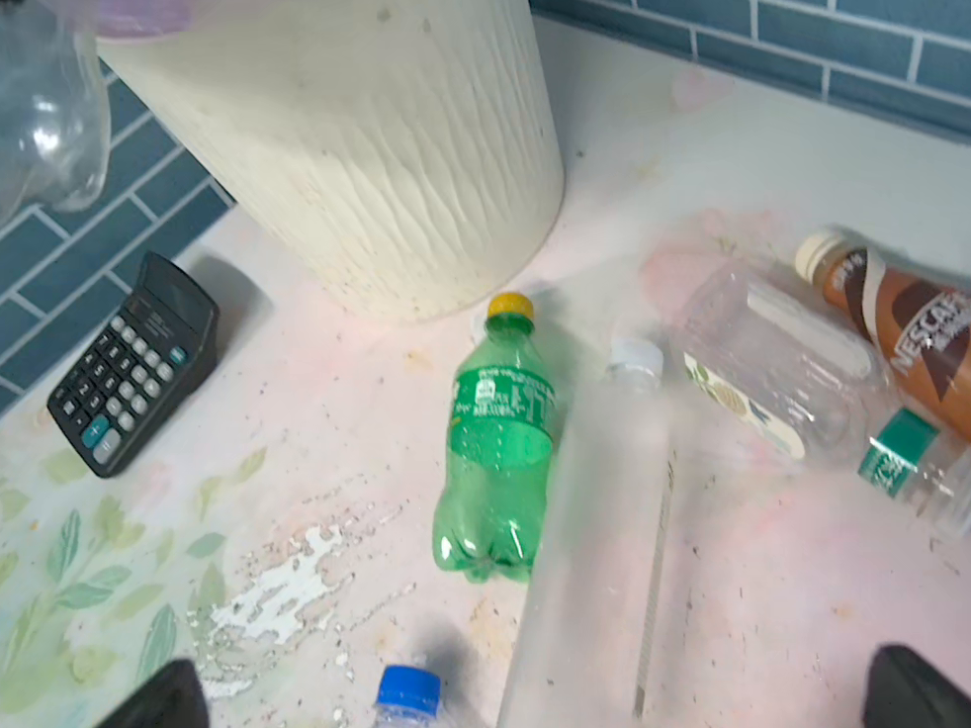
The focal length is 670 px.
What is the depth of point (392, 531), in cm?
41.4
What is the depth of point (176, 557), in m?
0.445
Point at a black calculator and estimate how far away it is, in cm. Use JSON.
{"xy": [145, 361], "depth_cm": 52.5}
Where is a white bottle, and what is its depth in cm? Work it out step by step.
Location: (778, 365)
Endpoints: (796, 459), (876, 353)
Span in pixels = √((876 - 796)² + (459 - 353)²) = 133 px
True span ≈ 6.8 cm
Distance from the camera = focal length × true span / span in pixels = 670 × 6.8 / 133 = 34.3 cm
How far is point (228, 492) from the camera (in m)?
0.463
